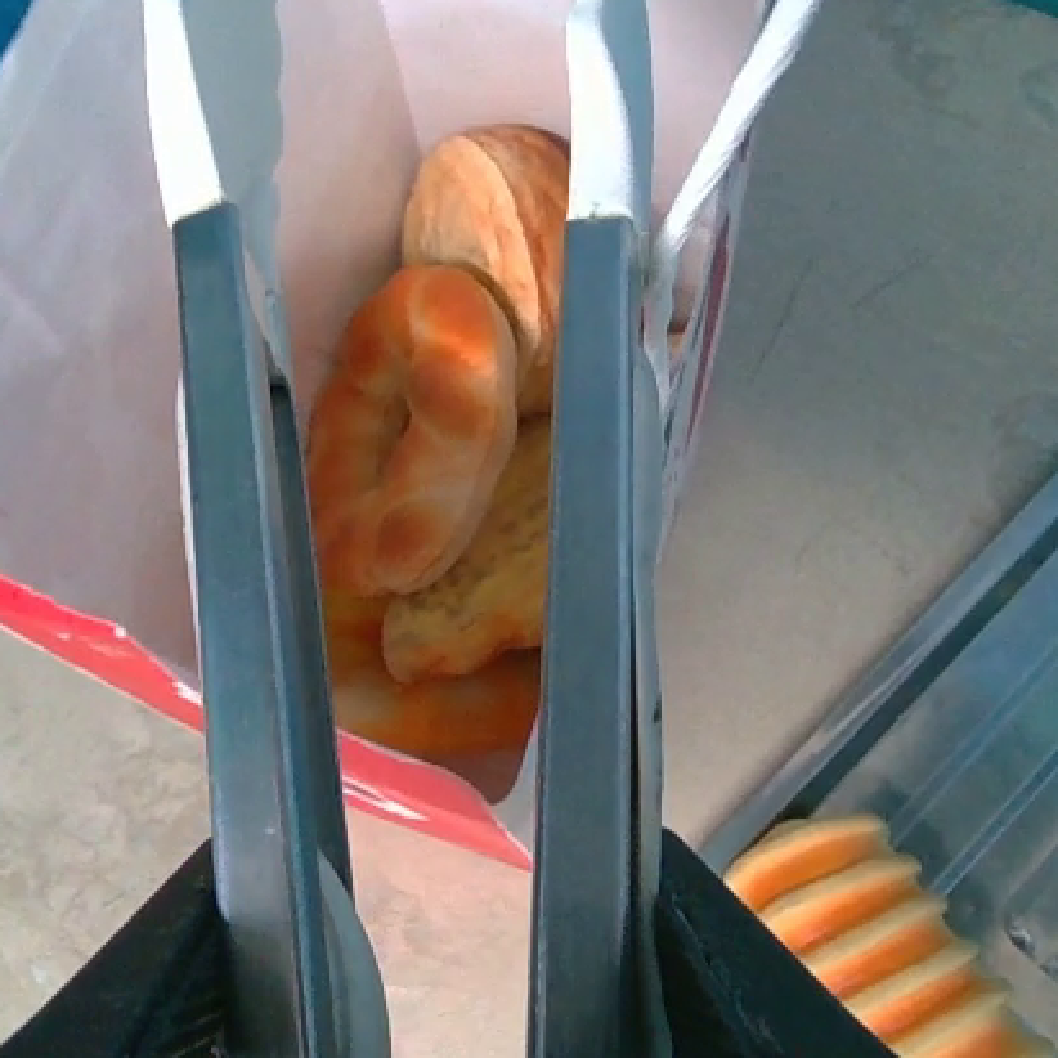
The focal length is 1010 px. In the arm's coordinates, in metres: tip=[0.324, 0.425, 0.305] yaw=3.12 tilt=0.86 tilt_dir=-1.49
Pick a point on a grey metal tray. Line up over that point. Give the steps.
Grey metal tray: at (1046, 742)
Spot straight below the gripper: (547, 915)
Gap right in the image: about 0.182 m
Gap up in the image: about 0.056 m
Image right, in the arm's axes = (cos(yaw), sin(yaw)) = (cos(3.12), sin(3.12)) = (-1.000, 0.022)
Image up, in the arm's axes = (-sin(yaw), cos(yaw)) = (-0.022, -1.000)
Move = gap right * image right + gap up * image up = 0.182 * (-1.000, 0.022) + 0.056 * (-0.022, -1.000) = (-0.183, -0.052) m
Target = tip + move = (0.324, 0.425) + (-0.183, -0.052) = (0.141, 0.373) m
Length of the move = sqrt((-0.183)^2 + (-0.052)^2) = 0.190 m
Lined up before the move (within 0.02 m)? 0.190 >= 0.02, so no
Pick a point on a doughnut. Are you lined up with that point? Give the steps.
Doughnut: at (410, 441)
Spot straight below the gripper: (547, 915)
Gap right in the image: about -0.030 m
Gap up in the image: about 0.130 m
Image right, in the arm's axes = (cos(yaw), sin(yaw)) = (cos(3.12), sin(3.12)) = (-1.000, 0.022)
Image up, in the arm's axes = (-sin(yaw), cos(yaw)) = (-0.022, -1.000)
Move = gap right * image right + gap up * image up = -0.030 * (-1.000, 0.022) + 0.130 * (-0.022, -1.000) = (0.027, -0.131) m
Target = tip + move = (0.324, 0.425) + (0.027, -0.131) = (0.351, 0.294) m
Length of the move = sqrt(0.027^2 + (-0.131)^2) = 0.134 m
Lined up (within 0.02 m)? 0.134 >= 0.02, so no
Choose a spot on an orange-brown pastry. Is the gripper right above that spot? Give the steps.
Orange-brown pastry: at (490, 189)
Spot straight below the gripper: (547, 915)
Gap right in the image: about -0.001 m
Gap up in the image: about 0.196 m
Image right, in the arm's axes = (cos(yaw), sin(yaw)) = (cos(3.12), sin(3.12)) = (-1.000, 0.022)
Image up, in the arm's axes = (-sin(yaw), cos(yaw)) = (-0.022, -1.000)
Move = gap right * image right + gap up * image up = -0.001 * (-1.000, 0.022) + 0.196 * (-0.022, -1.000) = (-0.003, -0.196) m
Target = tip + move = (0.324, 0.425) + (-0.003, -0.196) = (0.321, 0.229) m
Length of the move = sqrt((-0.003)^2 + (-0.196)^2) = 0.196 m
Lined up (within 0.02 m)? 0.196 >= 0.02, so no
